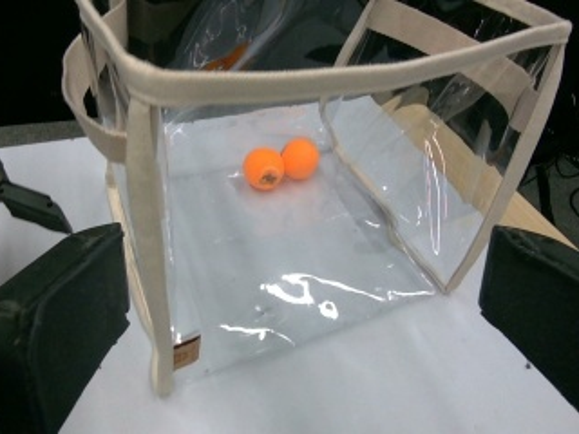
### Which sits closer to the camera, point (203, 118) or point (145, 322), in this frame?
point (145, 322)

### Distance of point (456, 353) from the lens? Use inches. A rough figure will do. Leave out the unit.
12

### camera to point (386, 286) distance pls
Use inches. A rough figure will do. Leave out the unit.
13

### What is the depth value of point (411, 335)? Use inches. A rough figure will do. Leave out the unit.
12

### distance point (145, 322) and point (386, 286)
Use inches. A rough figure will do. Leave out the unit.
8

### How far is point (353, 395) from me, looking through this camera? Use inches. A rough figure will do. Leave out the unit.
11

